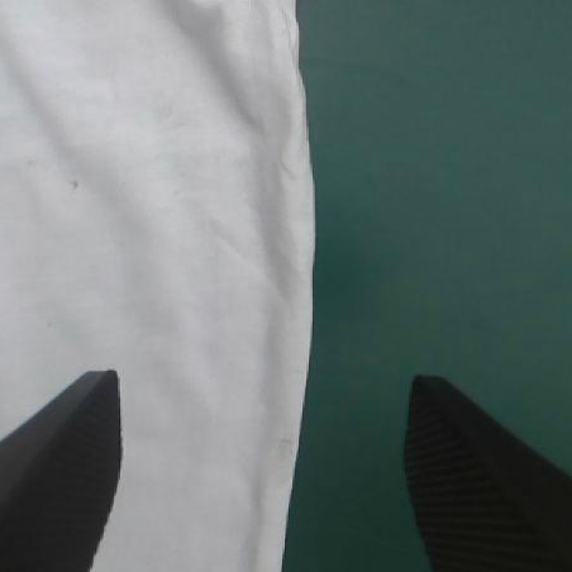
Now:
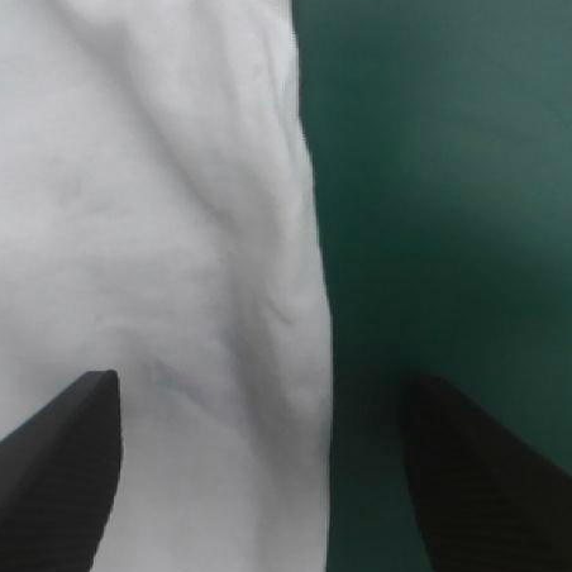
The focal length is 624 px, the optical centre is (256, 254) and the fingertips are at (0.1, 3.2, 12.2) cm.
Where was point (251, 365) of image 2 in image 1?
[268, 216]
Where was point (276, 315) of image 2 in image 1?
[286, 173]
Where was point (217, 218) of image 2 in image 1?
[251, 125]
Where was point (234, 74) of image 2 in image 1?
[272, 32]
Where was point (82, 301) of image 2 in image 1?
[168, 180]
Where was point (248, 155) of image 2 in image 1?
[275, 81]
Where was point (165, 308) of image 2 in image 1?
[217, 185]
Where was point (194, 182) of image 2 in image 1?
[240, 102]
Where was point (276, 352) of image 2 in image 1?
[285, 197]
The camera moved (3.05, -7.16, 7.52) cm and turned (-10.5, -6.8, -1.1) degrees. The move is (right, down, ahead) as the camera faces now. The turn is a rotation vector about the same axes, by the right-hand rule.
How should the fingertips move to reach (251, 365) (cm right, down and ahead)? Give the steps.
Same point in image 1: (268, 216)
Lens distortion: small
With the camera's turn undone = (268, 216) rotated by (10.5, 6.8, 1.1) degrees = (346, 98)
Shift in y = 98 - 365 = -267 px
Pixels from centre = 98 - 254 = -156 px
Depth = (focal length * move down - pixels from centre * move ahead) / shift = (624 * (-7.16) - (-156) * 7.52) / (-267) = (-4467.84 - (-1173.12)) / (-267) = -3294.72 / (-267) = 12.3 cm
Right of the camera = (x - centre x) * depth / focal length = (251 - 256) * 12.3 / 624 = -0.1 cm
Down from the camera = (y - centre y) * depth / focal length = (365 - 254) * 12.3 / 624 = 2.2 cm
Offset = (right, down, depth) - fingertips = (-0.1, 2.2, 12.3) - (0.1, 3.2, 12.2) = (-0.2, -1.0, 0.1) cm
Between the fingers? maybe
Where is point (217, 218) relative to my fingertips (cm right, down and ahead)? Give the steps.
Same point in image 1: (251, 125)
Lens distortion: small
With the camera's turn undone = (251, 125) rotated by (10.5, 6.8, 1.1) degrees = (331, -1)
Shift in y = -1 - 218 = -219 px
Pixels from centre = -1 - 254 = -255 px
Depth = (focal length * move down - pixels from centre * move ahead) / shift = (624 * (-7.16) - (-255) * 7.52) / (-219) = (-4467.84 - (-1917.6)) / (-219) = -2550.24 / (-219) = 11.6 cm
Right of the camera = (x - centre x) * depth / focal length = (217 - 256) * 11.6 / 624 = -0.7 cm
Down from the camera = (y - centre y) * depth / focal length = (218 - 254) * 11.6 / 624 = -0.7 cm
Offset = (right, down, depth) - fingertips = (-0.7, -0.7, 11.6) - (0.1, 3.2, 12.2) = (-0.8, -3.9, -0.6) cm
Between the fingers? no
